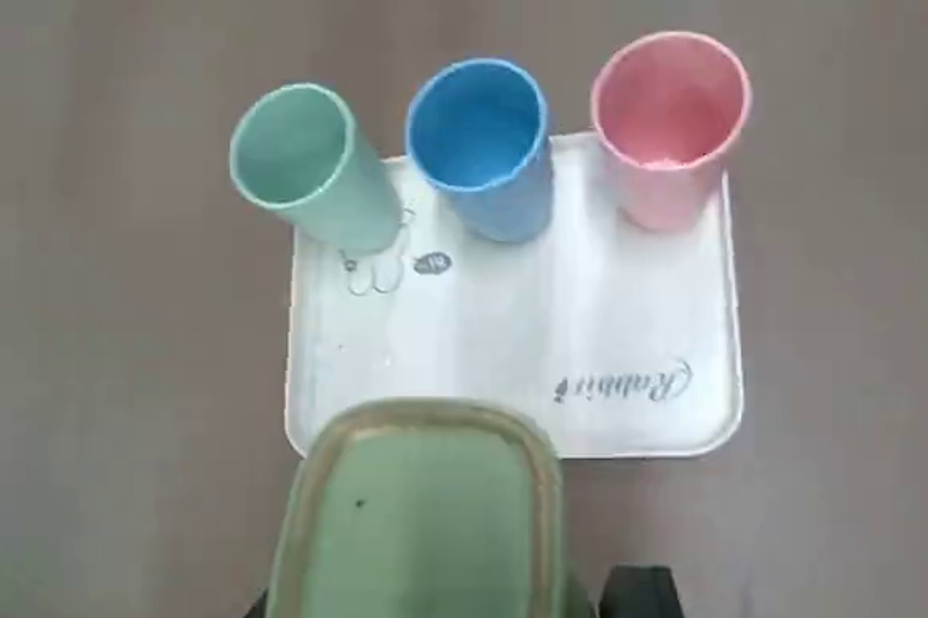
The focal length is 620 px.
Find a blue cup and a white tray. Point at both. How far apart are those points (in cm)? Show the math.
Blue cup: pixel (476, 128), depth ≈ 38.1 cm
White tray: pixel (598, 328), depth ≈ 40.5 cm
Difference in the image plane ≈ 14.4 cm
Depth difference = 40.5 - 38.1 = 2.4 cm
Distance = √(difference in the image plane² + depth difference²) = √(14.4² + 2.4²) = 14.6 cm
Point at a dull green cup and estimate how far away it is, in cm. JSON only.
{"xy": [307, 166], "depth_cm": 41.5}
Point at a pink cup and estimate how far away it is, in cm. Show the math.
Location: (673, 96)
Opposite edges: (626, 211), (697, 34)
Size in the image = √((697 - 626)² + (211 - 34)²) = 191 px
Actual size ≈ 10.0 cm
Distance = focal length · actual size / size in the image = 620 · 10.0 / 191 = 32.5 cm
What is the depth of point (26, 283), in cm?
51.8
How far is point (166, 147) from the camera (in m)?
0.509
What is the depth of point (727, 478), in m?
0.374
